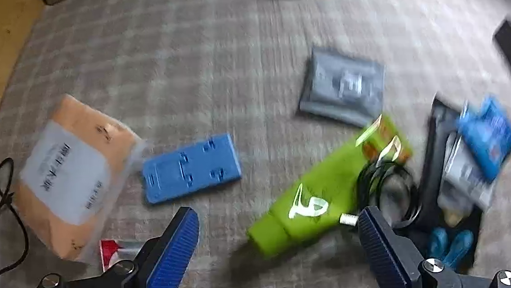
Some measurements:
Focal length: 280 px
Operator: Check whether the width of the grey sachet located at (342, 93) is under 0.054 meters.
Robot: nope
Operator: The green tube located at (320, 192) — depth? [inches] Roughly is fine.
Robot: 7
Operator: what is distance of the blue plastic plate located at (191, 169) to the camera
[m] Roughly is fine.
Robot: 0.18
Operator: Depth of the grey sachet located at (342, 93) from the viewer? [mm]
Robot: 223
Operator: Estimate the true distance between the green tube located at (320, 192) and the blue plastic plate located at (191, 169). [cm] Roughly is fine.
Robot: 9
